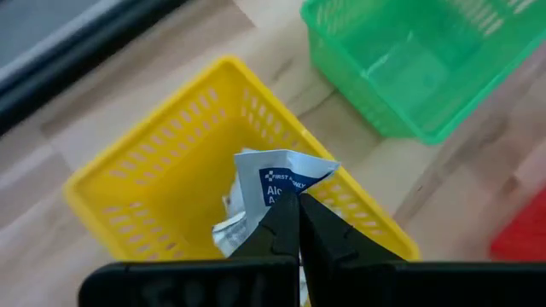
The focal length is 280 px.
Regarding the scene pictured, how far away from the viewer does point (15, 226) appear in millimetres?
186

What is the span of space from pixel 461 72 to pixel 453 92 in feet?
0.12

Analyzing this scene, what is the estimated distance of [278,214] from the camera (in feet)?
0.28

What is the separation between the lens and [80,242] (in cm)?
18.7

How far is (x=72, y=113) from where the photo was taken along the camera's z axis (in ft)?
0.66

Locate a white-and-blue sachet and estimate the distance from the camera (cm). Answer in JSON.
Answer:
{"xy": [272, 184], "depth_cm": 11.6}

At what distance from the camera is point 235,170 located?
0.20 meters

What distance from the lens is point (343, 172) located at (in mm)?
149

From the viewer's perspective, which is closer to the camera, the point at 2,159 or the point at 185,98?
the point at 185,98

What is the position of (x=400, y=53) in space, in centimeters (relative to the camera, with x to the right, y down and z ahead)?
(10.2, -8.4, 22.5)

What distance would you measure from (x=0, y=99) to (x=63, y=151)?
5.0 centimetres

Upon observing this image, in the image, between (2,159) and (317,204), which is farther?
(2,159)

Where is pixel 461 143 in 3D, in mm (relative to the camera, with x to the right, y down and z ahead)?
(148, -10, 218)

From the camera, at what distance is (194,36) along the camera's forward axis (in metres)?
0.22

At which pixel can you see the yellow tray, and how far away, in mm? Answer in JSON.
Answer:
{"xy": [136, 184], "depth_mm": 176}

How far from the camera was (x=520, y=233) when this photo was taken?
186 millimetres

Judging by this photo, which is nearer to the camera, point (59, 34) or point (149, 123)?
point (149, 123)

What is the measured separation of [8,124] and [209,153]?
0.460 ft

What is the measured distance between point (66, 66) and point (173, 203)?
0.398 feet
